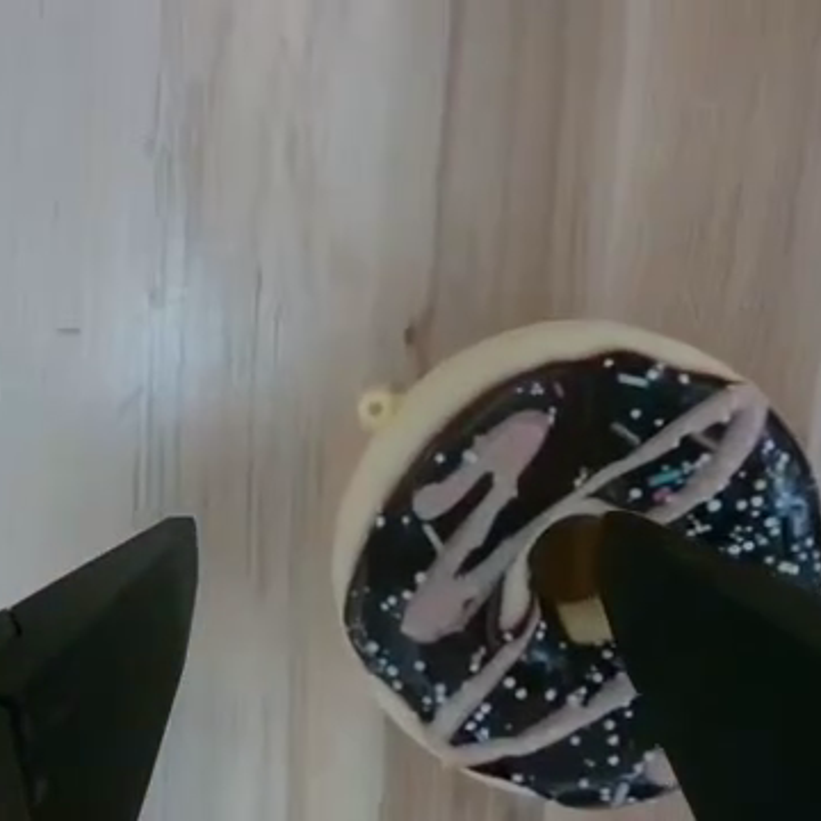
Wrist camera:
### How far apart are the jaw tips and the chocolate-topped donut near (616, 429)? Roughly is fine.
0.04m

